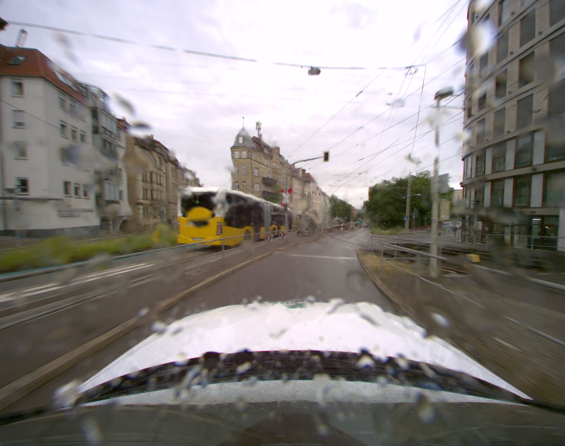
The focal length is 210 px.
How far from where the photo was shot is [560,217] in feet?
39.0

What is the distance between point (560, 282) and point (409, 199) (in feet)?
143

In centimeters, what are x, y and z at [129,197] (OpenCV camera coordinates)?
(-2652, -412, 3580)

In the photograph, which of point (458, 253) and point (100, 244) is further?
point (458, 253)

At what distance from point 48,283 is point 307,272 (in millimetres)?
6797

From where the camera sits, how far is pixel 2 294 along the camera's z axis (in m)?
4.56

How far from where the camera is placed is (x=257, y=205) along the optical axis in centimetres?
1492

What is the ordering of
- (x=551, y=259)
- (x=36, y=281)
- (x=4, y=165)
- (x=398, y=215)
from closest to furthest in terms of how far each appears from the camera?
(x=36, y=281) → (x=551, y=259) → (x=4, y=165) → (x=398, y=215)

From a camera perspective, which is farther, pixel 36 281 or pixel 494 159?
pixel 494 159

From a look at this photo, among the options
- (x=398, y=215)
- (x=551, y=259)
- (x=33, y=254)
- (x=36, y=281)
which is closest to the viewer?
(x=36, y=281)

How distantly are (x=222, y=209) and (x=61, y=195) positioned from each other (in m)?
22.2

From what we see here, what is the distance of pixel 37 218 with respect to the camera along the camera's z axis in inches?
778

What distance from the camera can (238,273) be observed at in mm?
6605

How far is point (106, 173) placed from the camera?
28.2m

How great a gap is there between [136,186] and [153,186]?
4309 mm

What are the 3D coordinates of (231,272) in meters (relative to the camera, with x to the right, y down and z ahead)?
(-1.69, 1.54, 6.47)

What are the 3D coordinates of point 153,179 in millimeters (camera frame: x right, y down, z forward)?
(-25179, -7849, 40122)

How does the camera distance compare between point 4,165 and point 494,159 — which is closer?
point 494,159

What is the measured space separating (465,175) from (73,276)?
29.6 meters

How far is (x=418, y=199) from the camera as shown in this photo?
154 ft

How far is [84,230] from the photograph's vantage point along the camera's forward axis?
24.2m

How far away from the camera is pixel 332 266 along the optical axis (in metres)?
7.54

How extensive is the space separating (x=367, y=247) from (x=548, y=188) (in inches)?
492
